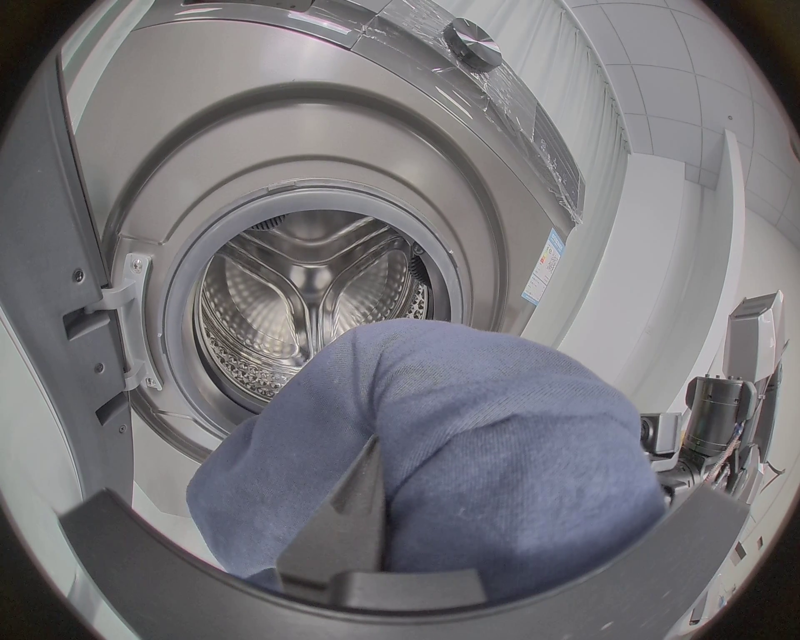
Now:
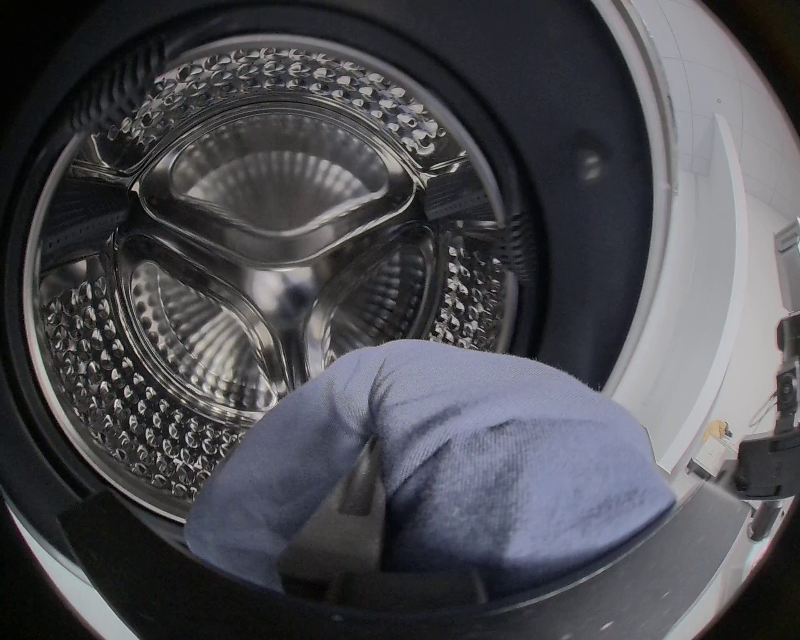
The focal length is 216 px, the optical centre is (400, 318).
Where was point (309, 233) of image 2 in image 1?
[328, 244]
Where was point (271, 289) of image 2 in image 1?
[302, 277]
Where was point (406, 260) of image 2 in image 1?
[391, 259]
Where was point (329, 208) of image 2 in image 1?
[342, 228]
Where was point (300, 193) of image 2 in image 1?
[324, 219]
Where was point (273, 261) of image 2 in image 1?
[304, 260]
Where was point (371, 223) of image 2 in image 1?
[367, 237]
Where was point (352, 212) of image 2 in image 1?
[356, 230]
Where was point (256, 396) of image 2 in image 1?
[285, 346]
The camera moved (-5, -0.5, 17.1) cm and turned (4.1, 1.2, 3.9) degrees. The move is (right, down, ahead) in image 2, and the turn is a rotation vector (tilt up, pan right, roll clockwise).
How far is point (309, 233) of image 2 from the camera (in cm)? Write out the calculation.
In image 1: (328, 244)
Lens distortion: too large to triangulate
Estimated depth ≈ 24.5 cm
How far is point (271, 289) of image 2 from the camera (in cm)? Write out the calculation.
In image 1: (302, 277)
Lens distortion: too large to triangulate
Estimated depth ≈ 24.6 cm
